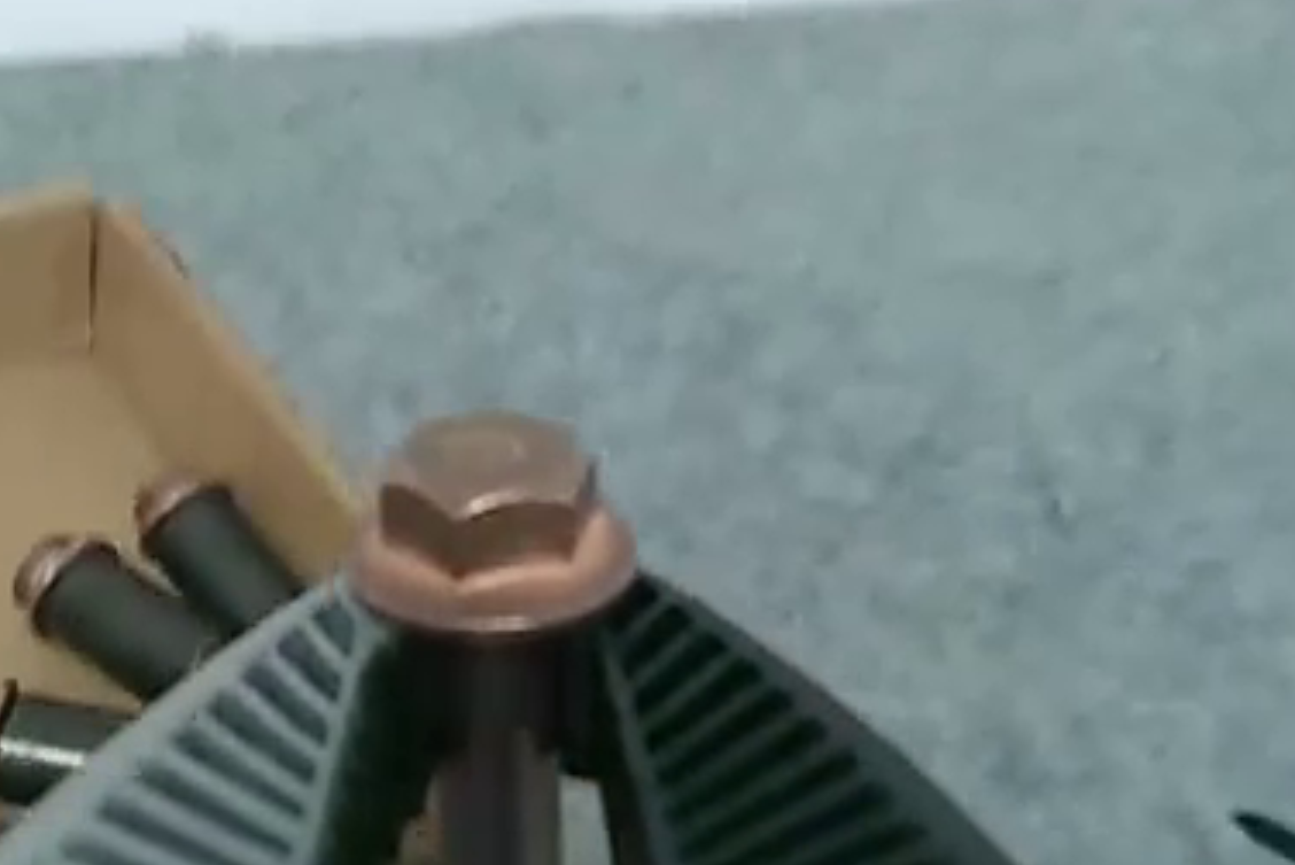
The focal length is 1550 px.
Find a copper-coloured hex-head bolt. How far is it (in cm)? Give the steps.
Pixel: (494, 539)
Opposite edges: (492, 411), (492, 635)
Size in the image = 635 - 411 = 224 px
True size ≈ 1.8 cm
Distance = focal length × true size / size in the image = 1550 × 1.8 / 224 = 12.5 cm
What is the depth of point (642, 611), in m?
0.118
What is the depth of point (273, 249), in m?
0.425
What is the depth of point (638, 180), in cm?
47.1
